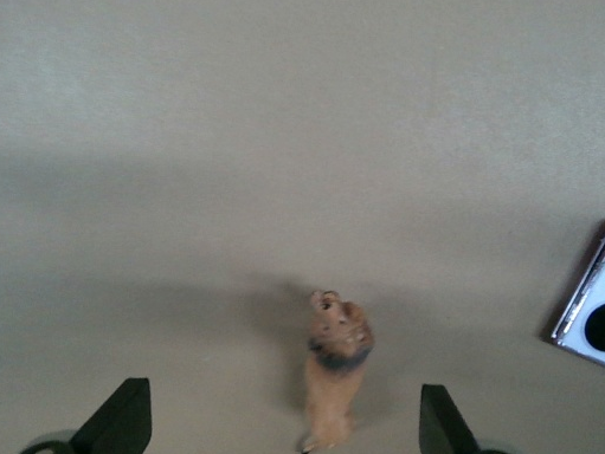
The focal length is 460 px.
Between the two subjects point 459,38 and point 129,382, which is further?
point 459,38

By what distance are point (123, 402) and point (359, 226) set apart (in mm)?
172

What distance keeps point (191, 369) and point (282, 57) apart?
19.8 cm

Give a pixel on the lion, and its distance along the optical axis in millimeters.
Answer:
(335,369), 221 millimeters

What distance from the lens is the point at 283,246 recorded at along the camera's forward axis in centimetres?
27.6

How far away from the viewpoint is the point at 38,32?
263mm

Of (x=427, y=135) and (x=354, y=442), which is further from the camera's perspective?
(x=354, y=442)

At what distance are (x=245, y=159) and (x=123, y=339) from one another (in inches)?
5.44

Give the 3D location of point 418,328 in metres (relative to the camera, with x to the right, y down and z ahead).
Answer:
(0.072, 0.063, 0.281)

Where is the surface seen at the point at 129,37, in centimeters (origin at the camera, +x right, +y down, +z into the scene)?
(-9.7, -10.7, 26.1)

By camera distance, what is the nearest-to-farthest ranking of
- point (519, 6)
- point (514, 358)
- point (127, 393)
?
point (127, 393), point (519, 6), point (514, 358)

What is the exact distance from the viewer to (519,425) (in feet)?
0.944

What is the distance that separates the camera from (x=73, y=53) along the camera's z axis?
264 mm

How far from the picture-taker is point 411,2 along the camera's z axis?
0.826 feet

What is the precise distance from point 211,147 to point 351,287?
0.118m

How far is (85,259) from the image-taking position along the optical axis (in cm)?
28.3

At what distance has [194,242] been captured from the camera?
0.913 feet

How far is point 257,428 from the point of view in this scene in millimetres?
296
